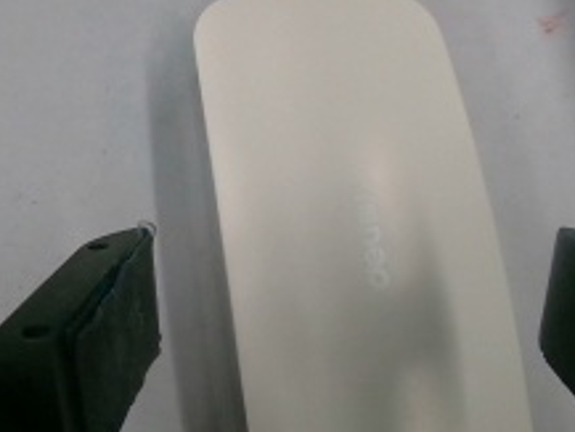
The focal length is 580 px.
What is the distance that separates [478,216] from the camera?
0.128 metres

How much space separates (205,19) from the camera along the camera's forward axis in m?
0.134

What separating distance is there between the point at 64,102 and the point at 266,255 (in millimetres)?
72

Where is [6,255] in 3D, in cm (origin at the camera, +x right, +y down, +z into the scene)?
(-6.7, 1.0, 13.7)

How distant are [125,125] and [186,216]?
2.8 centimetres

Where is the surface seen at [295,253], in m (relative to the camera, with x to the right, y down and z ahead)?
(0.002, 0.008, 0.118)

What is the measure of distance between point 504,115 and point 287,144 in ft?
0.254

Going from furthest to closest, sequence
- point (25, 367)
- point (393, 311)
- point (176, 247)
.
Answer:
point (176, 247), point (393, 311), point (25, 367)

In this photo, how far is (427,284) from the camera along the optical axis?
0.398 ft

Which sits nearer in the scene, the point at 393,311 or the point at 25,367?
the point at 25,367

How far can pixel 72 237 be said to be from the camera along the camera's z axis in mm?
140

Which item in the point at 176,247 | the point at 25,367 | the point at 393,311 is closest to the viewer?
the point at 25,367

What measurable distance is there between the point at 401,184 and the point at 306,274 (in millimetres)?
30

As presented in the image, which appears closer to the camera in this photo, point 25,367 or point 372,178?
point 25,367

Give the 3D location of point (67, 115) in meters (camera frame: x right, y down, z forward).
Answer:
(-0.056, -0.025, 0.149)

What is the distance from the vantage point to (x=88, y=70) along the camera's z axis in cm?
15.3

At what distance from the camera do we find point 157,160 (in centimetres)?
14.8

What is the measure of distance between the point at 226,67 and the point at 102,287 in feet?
0.213

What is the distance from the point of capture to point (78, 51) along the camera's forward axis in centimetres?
15.4

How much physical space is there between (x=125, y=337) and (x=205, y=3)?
10.8 centimetres

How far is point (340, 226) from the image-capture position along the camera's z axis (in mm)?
121

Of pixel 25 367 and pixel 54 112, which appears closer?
pixel 25 367

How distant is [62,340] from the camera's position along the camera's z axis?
0.228 ft
